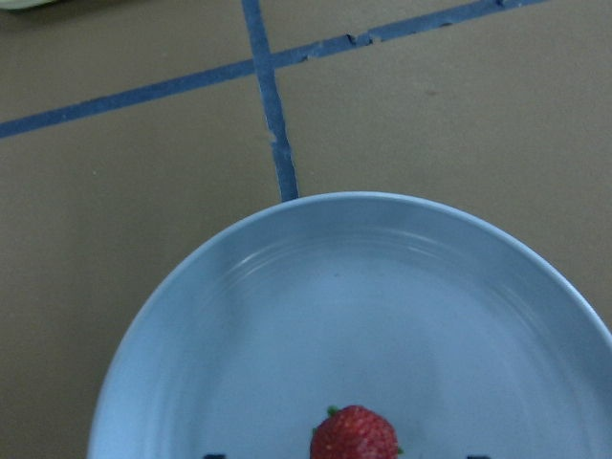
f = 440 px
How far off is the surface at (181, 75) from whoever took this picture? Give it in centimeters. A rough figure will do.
Approximately 24 cm.
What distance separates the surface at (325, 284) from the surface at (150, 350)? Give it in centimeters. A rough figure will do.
Around 8 cm, point to point.
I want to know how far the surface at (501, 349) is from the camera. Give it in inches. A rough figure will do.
I'd say 7 in.
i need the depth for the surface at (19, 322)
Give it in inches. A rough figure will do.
It's roughly 8 in from the lens.
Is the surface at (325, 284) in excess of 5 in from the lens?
Yes
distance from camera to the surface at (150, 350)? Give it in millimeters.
181 mm or so.
